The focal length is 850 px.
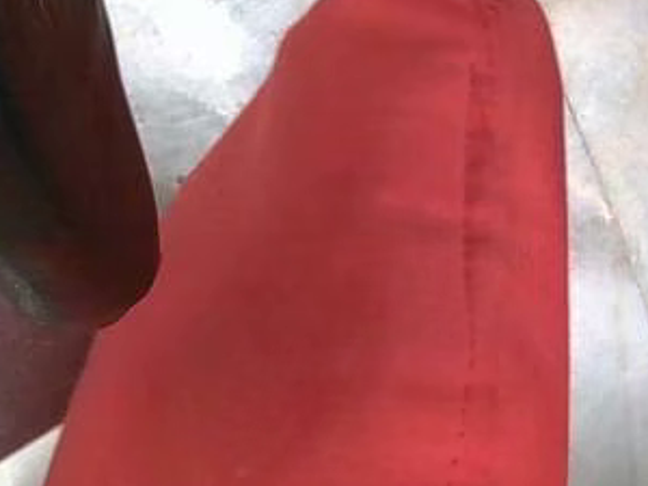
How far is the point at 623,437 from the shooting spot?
2.525 ft

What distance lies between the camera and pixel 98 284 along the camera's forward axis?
90 millimetres

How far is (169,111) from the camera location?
0.69 m

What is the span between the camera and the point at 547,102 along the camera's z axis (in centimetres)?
15.2

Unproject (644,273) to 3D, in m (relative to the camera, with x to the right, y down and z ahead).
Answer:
(0.291, 0.028, 0.759)

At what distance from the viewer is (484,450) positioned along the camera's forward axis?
112 mm

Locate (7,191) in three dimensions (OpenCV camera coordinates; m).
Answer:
(-0.025, -0.004, 0.070)

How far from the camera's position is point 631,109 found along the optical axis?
2.443ft

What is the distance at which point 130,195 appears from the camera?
0.09 m

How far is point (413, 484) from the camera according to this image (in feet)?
0.36

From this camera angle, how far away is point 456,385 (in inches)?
4.57

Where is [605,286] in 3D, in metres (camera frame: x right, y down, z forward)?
(0.254, 0.039, 0.756)
